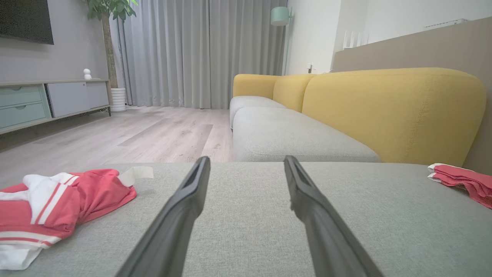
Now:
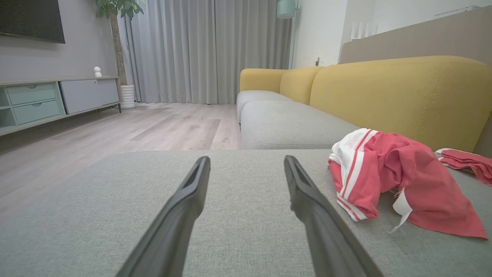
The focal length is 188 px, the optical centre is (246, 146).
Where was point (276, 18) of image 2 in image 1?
[270, 25]
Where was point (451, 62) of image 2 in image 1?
[443, 74]
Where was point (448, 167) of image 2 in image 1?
[441, 183]
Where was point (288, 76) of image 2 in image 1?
[281, 82]
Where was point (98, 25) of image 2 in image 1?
[90, 27]
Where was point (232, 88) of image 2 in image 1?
[226, 92]
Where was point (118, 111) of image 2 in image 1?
[108, 115]
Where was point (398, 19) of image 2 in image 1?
[389, 29]
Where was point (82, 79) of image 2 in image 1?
[71, 81]
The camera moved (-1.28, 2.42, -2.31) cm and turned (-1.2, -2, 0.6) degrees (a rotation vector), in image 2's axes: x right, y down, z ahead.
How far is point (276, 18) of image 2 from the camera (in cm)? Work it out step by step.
Same point in image 1: (270, 25)
Lens distortion: small
With the camera's turn undone = (270, 25) rotated by (1.2, 2, -0.6) degrees = (276, 18)
Disparity in x = 276 − 276 = 0 px, too small to triangulate
Depth ≈ 334.8 cm
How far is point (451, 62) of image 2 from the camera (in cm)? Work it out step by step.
Same point in image 1: (443, 74)
Lens distortion: too large to triangulate
Depth ≈ 61.2 cm
